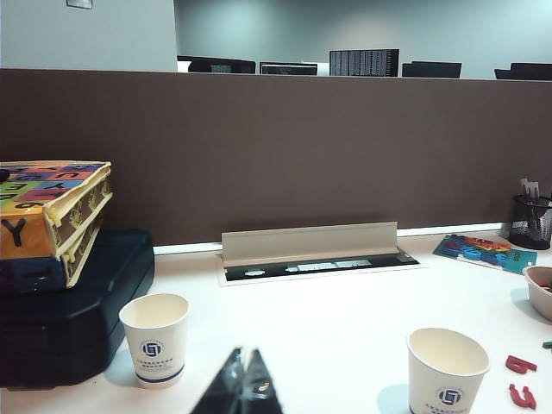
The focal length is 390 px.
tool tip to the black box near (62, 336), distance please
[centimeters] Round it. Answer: 41 cm
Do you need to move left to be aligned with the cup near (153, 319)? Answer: yes
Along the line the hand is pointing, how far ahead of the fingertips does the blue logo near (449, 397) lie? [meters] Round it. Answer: 0.17 m
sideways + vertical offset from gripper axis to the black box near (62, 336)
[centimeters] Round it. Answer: left: 23 cm, down: 24 cm
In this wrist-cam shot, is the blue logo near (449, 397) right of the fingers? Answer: yes
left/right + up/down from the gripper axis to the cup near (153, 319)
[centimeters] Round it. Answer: left: 14 cm, down: 26 cm
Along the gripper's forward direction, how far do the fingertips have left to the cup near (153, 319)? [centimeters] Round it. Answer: 27 cm
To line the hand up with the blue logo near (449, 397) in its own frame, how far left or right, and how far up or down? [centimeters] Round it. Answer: right: 16 cm, down: 24 cm
